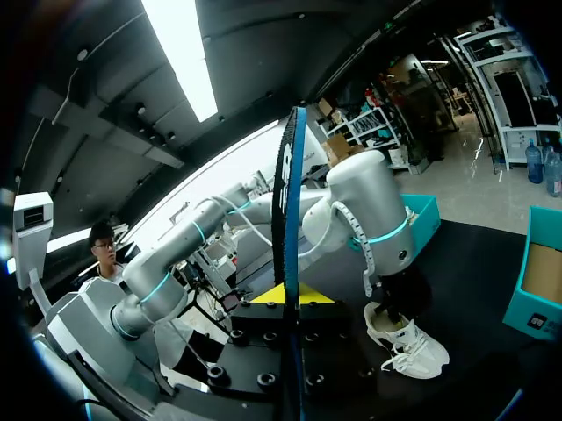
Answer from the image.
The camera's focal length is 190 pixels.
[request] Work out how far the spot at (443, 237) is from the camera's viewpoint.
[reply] 0.5 meters
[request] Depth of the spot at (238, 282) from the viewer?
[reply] 1.3 meters
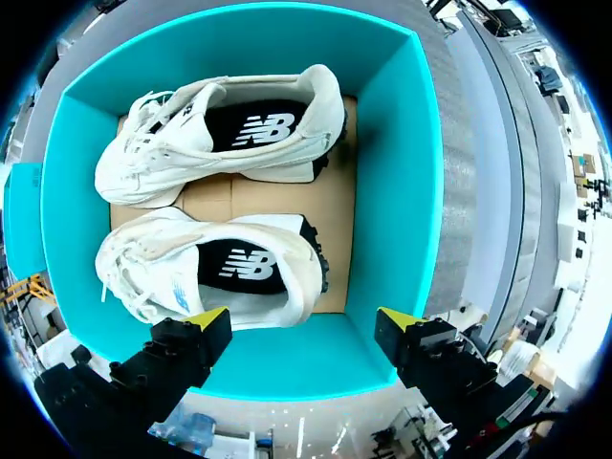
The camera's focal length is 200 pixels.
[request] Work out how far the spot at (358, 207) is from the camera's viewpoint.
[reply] 0.2 meters
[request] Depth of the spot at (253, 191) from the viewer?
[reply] 0.2 meters
